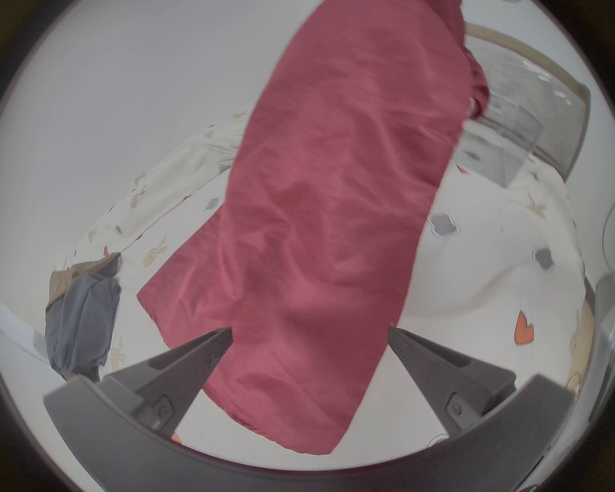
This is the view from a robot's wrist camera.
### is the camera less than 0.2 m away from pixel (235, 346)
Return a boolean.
True

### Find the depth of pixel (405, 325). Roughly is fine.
0.13 m

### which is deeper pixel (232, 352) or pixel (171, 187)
Pixel (171, 187)

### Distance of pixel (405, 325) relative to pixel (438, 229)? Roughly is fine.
0.13 m

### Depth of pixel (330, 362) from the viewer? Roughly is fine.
0.12 m

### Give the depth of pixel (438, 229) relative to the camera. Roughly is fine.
0.18 m

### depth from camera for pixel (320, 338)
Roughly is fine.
0.13 m

